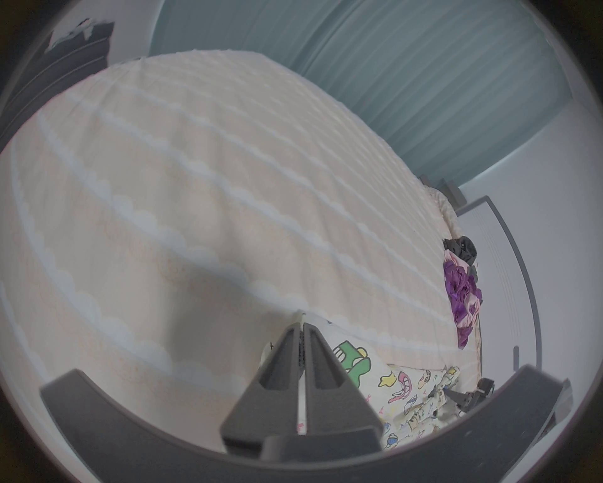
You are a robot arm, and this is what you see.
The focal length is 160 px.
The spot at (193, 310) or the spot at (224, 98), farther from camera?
the spot at (224, 98)
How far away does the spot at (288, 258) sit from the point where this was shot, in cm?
around 15.4 centimetres
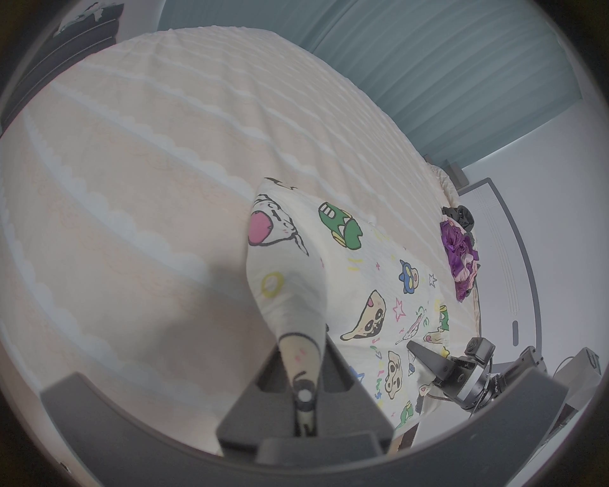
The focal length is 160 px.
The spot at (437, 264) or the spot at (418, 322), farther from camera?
the spot at (437, 264)
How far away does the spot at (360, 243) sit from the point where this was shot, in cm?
around 12.5 centimetres
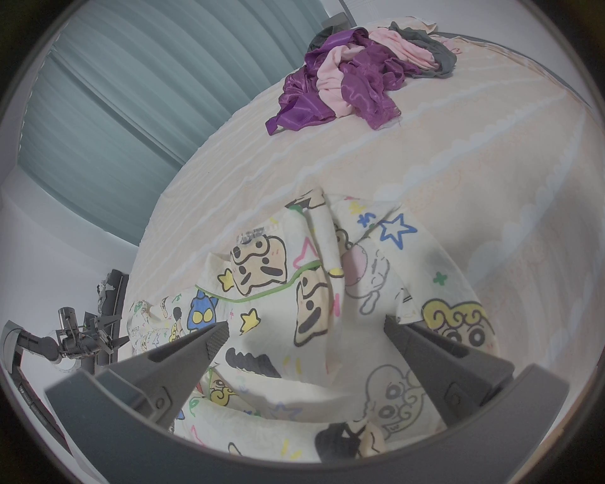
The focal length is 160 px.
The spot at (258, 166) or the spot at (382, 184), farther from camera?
the spot at (258, 166)
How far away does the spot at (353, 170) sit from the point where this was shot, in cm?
around 14.0 centimetres
